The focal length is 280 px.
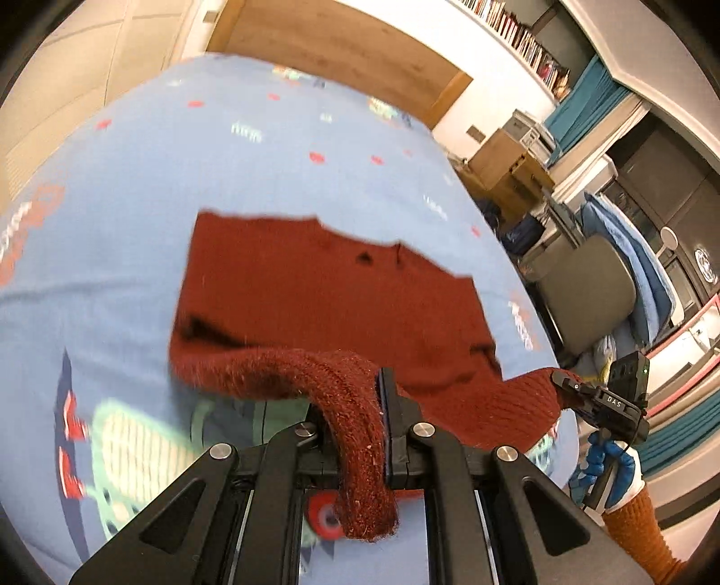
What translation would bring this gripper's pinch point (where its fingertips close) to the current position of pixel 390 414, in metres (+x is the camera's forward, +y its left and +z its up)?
(-0.044, -0.010, -0.002)

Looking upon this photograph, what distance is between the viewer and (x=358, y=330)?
13.28 inches

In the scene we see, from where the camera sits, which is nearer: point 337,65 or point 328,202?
point 328,202

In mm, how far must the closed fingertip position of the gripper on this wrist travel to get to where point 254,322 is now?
183

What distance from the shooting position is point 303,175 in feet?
1.760

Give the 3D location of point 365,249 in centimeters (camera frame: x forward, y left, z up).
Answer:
(43.8, -0.5, 8.5)

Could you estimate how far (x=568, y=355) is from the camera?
0.901m

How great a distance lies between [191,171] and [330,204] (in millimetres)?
278

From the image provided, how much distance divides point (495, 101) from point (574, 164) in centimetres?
80.9

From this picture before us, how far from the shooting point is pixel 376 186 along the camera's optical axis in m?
0.671

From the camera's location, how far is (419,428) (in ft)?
0.269

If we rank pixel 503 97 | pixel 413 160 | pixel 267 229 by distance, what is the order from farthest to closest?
pixel 503 97, pixel 413 160, pixel 267 229

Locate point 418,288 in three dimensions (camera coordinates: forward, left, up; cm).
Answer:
(44.3, -9.0, 2.4)

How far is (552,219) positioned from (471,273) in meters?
1.295

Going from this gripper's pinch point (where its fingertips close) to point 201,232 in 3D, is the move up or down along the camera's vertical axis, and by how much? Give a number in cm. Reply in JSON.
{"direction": "up", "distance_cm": 12.6}

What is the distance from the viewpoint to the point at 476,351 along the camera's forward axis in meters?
0.437

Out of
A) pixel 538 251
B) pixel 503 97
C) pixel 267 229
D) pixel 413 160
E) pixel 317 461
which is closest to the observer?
pixel 317 461

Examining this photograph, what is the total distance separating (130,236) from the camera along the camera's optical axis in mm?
262

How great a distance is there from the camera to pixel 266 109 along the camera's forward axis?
653mm

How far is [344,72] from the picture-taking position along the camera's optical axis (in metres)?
1.204

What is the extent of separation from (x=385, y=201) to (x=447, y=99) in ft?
4.638

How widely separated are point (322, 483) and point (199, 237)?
0.331 metres

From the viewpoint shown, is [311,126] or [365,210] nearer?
[365,210]

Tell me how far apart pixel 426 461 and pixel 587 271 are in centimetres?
118.3

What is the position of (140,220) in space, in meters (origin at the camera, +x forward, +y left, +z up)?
(0.281, 0.308, 0.116)

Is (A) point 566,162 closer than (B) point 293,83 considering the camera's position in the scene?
No

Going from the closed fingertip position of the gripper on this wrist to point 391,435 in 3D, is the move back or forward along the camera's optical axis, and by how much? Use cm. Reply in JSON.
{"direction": "back", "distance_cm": 5.2}
